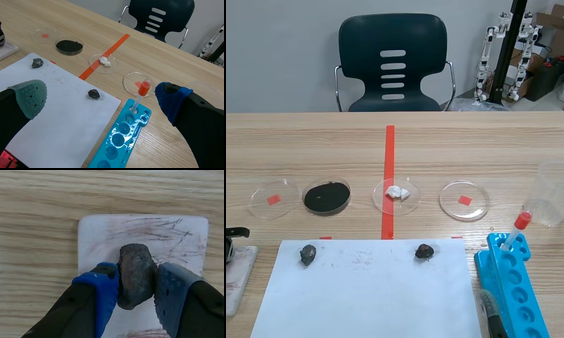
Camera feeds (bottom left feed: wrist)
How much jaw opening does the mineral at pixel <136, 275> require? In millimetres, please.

18

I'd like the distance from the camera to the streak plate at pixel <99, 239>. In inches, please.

4.8

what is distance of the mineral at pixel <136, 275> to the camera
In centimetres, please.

13.3

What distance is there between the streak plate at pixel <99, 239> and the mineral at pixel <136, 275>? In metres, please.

0.028

